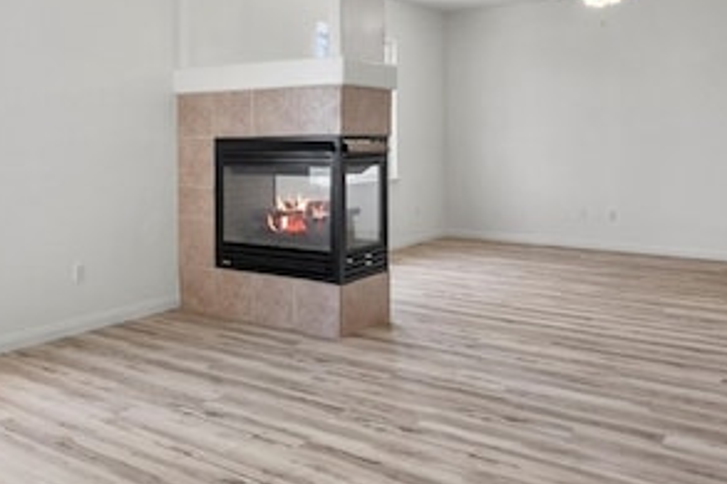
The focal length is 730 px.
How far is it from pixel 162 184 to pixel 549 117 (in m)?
5.20

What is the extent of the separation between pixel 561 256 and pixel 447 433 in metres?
5.16

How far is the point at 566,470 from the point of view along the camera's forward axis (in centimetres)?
307

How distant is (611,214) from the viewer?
28.4 ft

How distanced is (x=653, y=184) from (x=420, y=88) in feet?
9.16

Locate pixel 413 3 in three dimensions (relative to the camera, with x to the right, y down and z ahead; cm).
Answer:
(58, -287, 855)

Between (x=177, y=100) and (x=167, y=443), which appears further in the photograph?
(x=177, y=100)

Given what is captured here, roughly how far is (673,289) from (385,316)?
279 cm

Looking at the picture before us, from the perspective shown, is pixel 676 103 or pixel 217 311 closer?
pixel 217 311

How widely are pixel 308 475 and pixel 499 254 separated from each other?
566 cm

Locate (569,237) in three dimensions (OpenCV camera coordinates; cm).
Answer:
(236, -11, 894)

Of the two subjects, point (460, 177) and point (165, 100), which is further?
point (460, 177)

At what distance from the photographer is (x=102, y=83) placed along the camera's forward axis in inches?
188

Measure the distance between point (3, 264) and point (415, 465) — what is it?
2.79 meters

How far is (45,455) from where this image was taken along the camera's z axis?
3.00 meters

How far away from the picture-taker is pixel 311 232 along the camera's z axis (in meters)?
4.98

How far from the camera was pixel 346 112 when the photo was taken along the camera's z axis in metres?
4.70

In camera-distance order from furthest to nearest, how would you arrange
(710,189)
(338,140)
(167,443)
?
(710,189), (338,140), (167,443)

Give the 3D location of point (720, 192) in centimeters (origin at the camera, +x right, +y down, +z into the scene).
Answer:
(368, -58, 807)

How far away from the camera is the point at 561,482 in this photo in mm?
2961

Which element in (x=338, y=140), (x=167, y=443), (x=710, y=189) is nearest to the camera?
(x=167, y=443)

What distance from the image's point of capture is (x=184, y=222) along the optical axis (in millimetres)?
5476

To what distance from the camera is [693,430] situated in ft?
11.6
